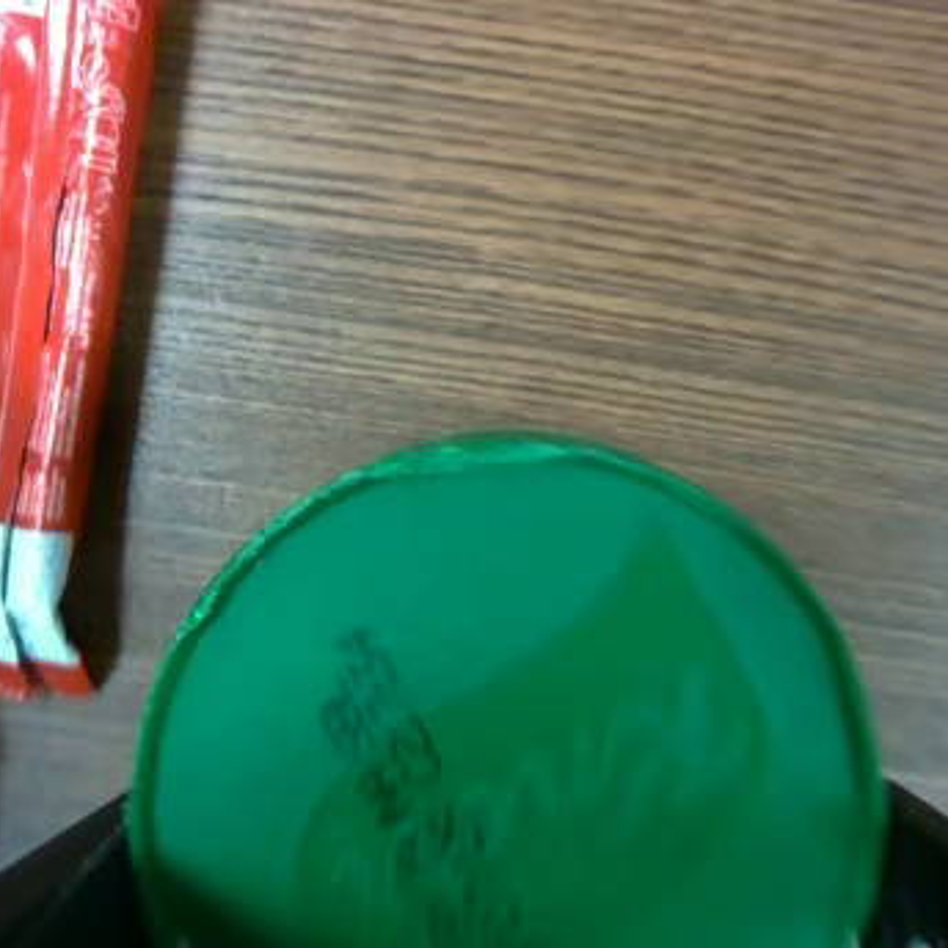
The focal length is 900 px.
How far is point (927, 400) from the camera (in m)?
0.16
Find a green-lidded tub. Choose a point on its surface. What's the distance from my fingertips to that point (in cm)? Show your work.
Where the fingertips would meet: pixel (518, 822), depth ~ 9.5 cm
Green-lidded tub: pixel (508, 693), depth ~ 7.5 cm
Forward = object depth - fingertip depth = 7.5 - 9.5 = -2.0 cm
Right of the fingertips ~ -0.1 cm
Down from the fingertips ~ -1.8 cm
Total distance = sqrt(forward**2 + right**2 + down**2) = sqrt((-2.0)**2 + (-0.1)**2 + (-1.8)**2) = 2.7 cm
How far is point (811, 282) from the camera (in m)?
0.16
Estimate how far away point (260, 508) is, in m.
0.16
